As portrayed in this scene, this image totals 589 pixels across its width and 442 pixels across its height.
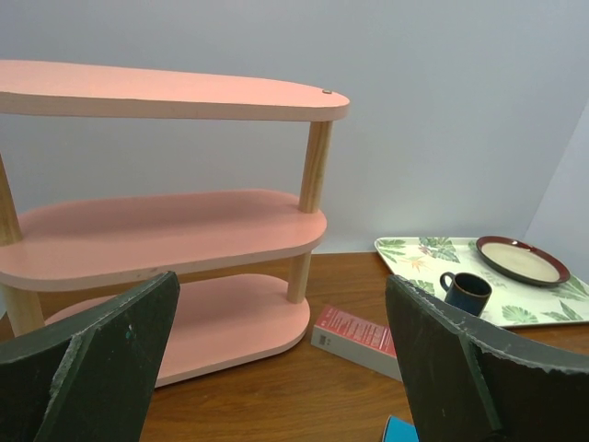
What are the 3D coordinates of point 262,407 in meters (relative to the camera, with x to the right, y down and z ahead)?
(-0.048, 0.232, 0.451)

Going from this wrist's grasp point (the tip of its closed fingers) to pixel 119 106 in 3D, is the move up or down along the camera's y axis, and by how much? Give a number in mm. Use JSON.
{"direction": "up", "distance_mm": 119}

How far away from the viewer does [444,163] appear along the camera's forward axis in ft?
2.679

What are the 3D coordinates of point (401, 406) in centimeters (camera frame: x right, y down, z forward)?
(13.6, 24.5, 47.8)

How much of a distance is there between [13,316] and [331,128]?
0.432 meters

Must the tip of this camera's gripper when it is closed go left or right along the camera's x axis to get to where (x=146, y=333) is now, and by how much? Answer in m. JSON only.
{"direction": "left", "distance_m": 0.042}

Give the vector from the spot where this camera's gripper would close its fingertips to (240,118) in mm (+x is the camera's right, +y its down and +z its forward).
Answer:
(-48, -124, 189)

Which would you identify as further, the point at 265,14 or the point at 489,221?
the point at 489,221

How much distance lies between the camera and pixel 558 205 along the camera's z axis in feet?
2.952

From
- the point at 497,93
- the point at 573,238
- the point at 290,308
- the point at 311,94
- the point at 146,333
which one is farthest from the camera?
the point at 573,238

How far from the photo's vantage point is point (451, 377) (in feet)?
0.286

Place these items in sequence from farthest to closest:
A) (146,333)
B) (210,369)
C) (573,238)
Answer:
(573,238) → (210,369) → (146,333)

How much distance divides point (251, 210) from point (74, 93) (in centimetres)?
26.7

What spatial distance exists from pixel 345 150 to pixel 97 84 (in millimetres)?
505

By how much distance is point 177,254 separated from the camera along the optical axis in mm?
388

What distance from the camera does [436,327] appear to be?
9.6 cm

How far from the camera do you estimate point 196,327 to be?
0.517 m

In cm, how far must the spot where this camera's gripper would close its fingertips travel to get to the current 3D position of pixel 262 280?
49.7

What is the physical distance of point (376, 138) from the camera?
0.749 m

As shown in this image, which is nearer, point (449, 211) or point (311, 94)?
point (311, 94)

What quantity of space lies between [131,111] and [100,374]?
0.844ft

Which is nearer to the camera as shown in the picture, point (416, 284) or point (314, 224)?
point (314, 224)

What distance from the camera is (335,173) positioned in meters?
0.763

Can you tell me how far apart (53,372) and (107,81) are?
0.342 m

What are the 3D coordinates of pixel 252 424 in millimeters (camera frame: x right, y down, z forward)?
(-58, 242, 430)

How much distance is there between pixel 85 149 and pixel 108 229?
0.967 feet

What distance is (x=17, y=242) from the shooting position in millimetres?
370
